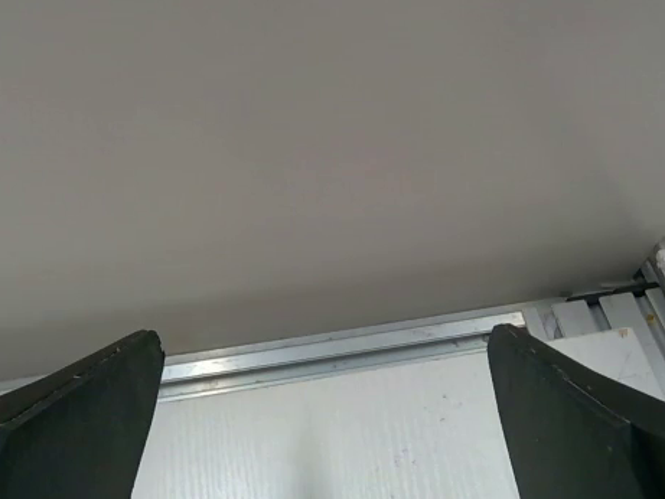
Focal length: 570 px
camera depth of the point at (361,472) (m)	0.265
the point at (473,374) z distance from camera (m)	0.291
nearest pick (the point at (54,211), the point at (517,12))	point at (517,12)
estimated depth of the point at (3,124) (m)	0.215
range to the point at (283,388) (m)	0.289
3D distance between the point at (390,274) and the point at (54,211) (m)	0.175
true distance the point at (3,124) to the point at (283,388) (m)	0.170
